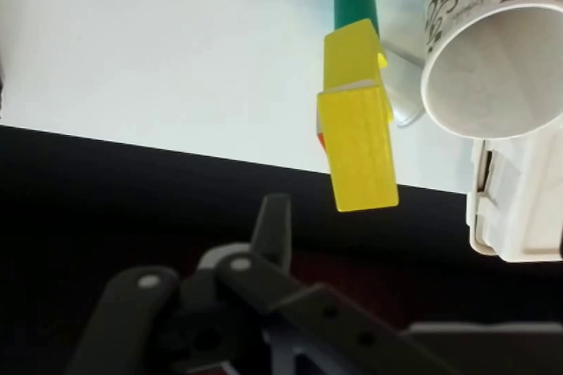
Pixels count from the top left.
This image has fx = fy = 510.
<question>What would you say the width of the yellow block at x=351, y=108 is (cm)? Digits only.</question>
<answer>2.9</answer>
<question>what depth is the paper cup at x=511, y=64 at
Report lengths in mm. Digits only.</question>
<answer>318</answer>
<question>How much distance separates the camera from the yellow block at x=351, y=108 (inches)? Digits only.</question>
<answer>8.8</answer>
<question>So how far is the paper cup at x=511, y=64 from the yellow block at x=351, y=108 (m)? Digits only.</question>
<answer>0.146</answer>
